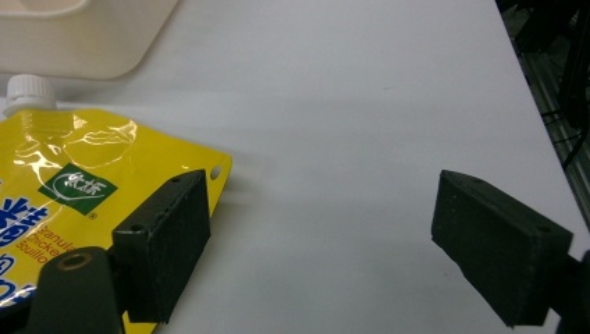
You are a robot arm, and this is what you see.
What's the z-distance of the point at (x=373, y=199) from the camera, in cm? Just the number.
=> 13.8
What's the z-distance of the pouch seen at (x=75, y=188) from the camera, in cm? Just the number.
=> 14.4
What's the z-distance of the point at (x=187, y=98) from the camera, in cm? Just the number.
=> 17.9
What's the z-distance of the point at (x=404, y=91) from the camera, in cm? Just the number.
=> 17.3
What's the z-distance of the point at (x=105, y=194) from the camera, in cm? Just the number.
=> 14.3
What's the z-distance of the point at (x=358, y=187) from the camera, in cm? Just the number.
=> 14.2
